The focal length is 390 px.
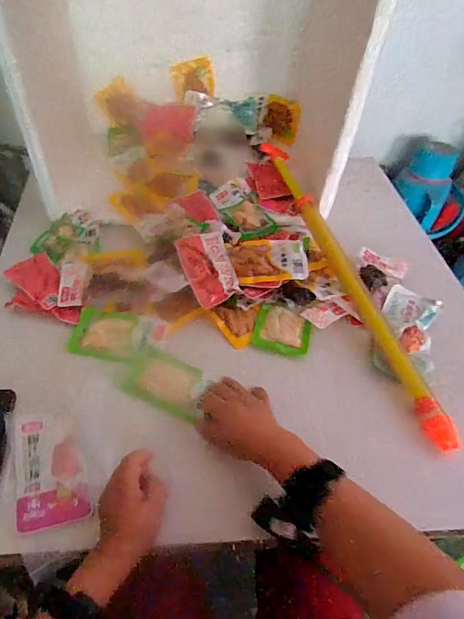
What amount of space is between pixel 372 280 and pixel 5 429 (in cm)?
58.7

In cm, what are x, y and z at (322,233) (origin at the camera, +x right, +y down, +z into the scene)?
(14.6, -12.4, 70.8)

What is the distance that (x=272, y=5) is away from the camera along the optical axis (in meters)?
0.80

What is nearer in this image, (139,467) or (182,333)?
(139,467)

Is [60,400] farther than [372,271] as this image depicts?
No

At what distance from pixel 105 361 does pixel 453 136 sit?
1.16 metres

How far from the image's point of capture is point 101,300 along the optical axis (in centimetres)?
58.6

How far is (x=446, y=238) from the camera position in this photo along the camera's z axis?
1.23 meters

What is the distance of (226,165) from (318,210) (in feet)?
0.68

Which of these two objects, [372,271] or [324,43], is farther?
[324,43]

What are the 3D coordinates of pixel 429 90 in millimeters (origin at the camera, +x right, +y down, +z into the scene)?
(521, -584, 1207)

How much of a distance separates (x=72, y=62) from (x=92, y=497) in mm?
777

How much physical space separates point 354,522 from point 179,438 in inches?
8.22

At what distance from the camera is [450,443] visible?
0.49m

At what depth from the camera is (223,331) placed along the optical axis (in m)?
0.59

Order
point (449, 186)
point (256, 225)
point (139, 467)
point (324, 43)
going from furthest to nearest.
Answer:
point (449, 186), point (324, 43), point (256, 225), point (139, 467)

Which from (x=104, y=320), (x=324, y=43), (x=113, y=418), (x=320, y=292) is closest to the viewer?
(x=113, y=418)

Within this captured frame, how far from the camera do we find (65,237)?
2.203 feet

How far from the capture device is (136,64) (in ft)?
2.68

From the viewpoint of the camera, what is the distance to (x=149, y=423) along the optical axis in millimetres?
473

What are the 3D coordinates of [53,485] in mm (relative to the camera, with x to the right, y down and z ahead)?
(-210, 206, 410)

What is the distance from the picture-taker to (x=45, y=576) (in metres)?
0.35

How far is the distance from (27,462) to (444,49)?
1.35 meters
